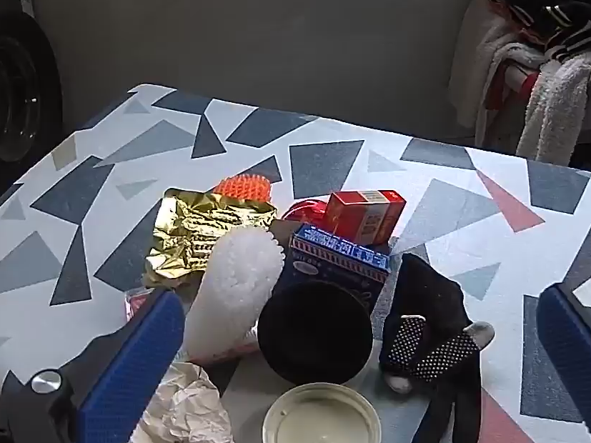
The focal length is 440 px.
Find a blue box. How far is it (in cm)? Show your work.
Location: (337, 269)
Edge pixels: (290, 245), (384, 282)
Span in the image = sqrt((384 - 290)^2 + (282 - 245)^2) = 101 px
Real span: about 8.2 cm
Depth = focal length * real span / span in the image = 440 * 8.2 / 101 = 35.7 cm
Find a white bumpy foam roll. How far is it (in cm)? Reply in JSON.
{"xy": [234, 283], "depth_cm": 27.7}
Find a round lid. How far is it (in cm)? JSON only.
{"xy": [323, 433], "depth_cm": 30.6}
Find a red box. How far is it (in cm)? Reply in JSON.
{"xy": [366, 215], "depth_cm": 43.9}
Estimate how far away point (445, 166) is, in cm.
61.8
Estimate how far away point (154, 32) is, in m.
1.157
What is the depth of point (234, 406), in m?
0.320
